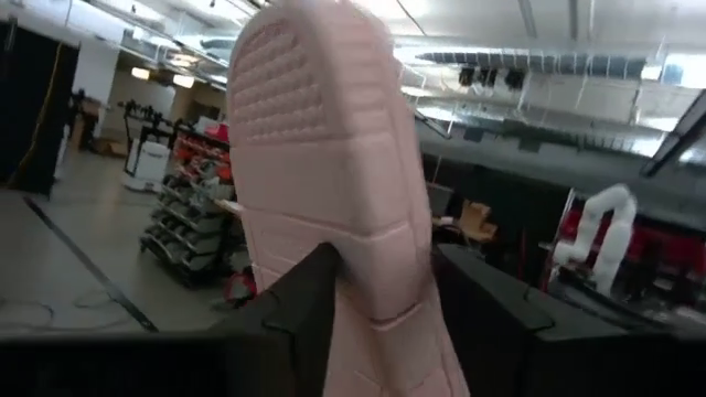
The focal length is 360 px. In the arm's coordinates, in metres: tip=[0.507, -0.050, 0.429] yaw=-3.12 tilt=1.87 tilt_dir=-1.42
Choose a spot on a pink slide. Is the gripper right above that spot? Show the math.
Pink slide: pixel (327, 164)
Going straight down, the gripper lands at: (351, 351)
Gap right in the picture ≈ -0.027 m
Gap up in the picture ≈ -0.013 m, after correcting for the viewing angle (in raw pixels, the point is above the landing spot)
Picture right, in the arm's axes = (cos(yaw), sin(yaw)) = (cos(-3.12), sin(-3.12)) = (-1.000, -0.022)
Picture up, in the arm's axes = (-sin(yaw), cos(yaw)) = (0.022, -1.000)
Move = gap right · picture right + gap up · picture up = -0.027 · (-1.000, -0.022) + (-0.013) · (0.022, -1.000) = (0.027, 0.014) m
New position = tip + move = (0.507, -0.050) + (0.027, 0.014) = (0.534, -0.036) m
Length of the move = √(0.027² + 0.014²) = 0.030 m
Lined up (within 0.02 m)? 0.030 ≥ 0.02, so no
